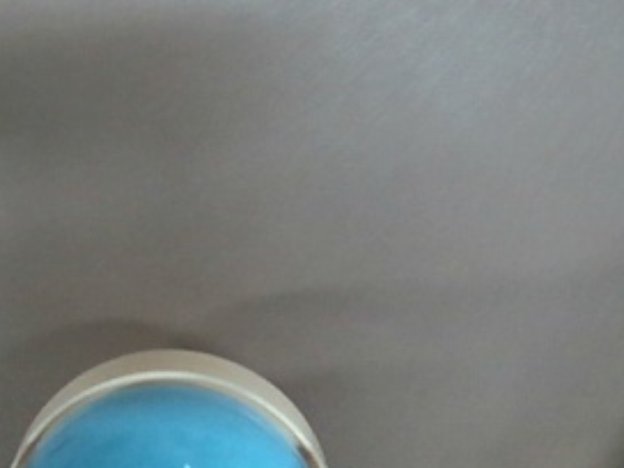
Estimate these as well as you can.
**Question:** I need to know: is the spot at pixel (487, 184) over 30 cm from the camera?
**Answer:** no

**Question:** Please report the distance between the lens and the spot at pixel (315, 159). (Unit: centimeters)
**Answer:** about 20.0 cm

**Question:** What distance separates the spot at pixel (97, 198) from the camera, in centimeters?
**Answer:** about 19.5 cm

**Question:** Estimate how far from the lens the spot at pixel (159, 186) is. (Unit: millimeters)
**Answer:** about 196 mm

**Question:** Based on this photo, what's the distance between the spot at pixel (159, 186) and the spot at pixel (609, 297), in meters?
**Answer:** about 0.108 m

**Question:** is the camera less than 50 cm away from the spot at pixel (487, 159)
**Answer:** yes

